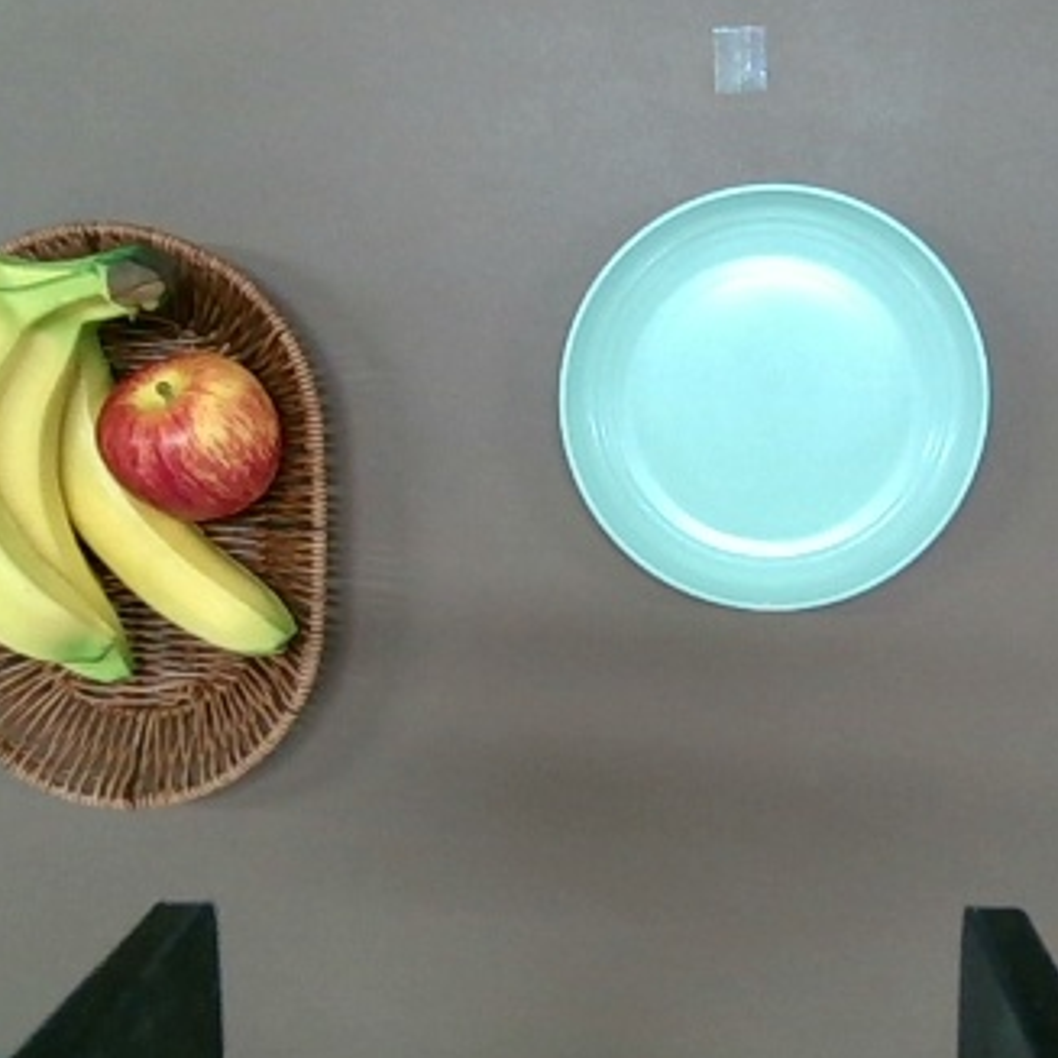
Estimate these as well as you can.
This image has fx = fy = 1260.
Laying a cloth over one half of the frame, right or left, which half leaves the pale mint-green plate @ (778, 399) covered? right
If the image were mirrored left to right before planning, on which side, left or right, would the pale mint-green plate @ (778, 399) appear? left
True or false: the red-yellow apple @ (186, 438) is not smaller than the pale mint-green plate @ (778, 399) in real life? false
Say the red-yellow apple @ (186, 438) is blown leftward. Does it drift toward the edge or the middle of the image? the edge
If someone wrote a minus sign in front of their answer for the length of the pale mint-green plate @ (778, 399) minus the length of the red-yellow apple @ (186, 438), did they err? yes
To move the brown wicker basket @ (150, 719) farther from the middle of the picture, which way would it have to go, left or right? left
